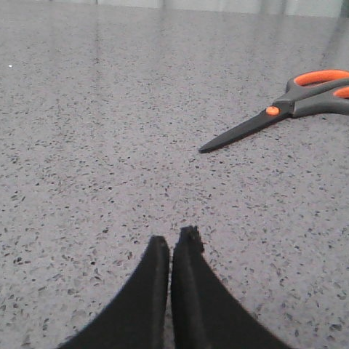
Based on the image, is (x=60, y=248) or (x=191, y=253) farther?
(x=60, y=248)

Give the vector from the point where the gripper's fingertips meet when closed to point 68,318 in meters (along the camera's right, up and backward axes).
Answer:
(-0.040, -0.028, -0.025)

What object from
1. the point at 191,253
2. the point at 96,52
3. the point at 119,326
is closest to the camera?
the point at 119,326

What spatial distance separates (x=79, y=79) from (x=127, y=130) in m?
0.10

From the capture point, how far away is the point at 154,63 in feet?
1.22

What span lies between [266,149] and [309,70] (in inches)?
6.99

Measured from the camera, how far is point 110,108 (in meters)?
0.29

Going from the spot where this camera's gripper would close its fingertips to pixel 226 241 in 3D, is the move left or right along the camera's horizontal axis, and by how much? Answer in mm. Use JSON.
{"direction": "right", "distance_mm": 27}

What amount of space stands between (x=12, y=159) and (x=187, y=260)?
168 millimetres

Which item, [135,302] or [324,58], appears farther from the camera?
[324,58]

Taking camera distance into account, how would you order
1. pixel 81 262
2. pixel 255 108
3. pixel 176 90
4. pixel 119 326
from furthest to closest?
1. pixel 176 90
2. pixel 255 108
3. pixel 81 262
4. pixel 119 326

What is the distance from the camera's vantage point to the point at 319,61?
40.4 cm

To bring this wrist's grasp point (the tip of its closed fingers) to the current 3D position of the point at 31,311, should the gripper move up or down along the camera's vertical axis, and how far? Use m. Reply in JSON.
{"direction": "down", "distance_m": 0.026}

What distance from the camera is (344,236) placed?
0.614 feet

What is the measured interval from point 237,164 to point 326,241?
0.242 ft

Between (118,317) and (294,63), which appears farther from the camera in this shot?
(294,63)

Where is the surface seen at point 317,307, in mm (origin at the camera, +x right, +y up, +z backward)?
(60, -55, -154)

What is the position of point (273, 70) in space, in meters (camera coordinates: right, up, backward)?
(0.104, 0.110, -0.376)

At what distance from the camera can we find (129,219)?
187mm

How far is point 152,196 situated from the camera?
20.4 centimetres

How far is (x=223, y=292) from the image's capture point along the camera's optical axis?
0.270ft

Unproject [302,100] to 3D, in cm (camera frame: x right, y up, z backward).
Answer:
(10.6, 6.2, -29.9)

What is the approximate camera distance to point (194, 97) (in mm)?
311

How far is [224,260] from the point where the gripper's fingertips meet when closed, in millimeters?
59

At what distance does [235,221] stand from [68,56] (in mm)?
275

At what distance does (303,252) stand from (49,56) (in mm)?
316

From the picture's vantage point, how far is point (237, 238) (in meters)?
0.18
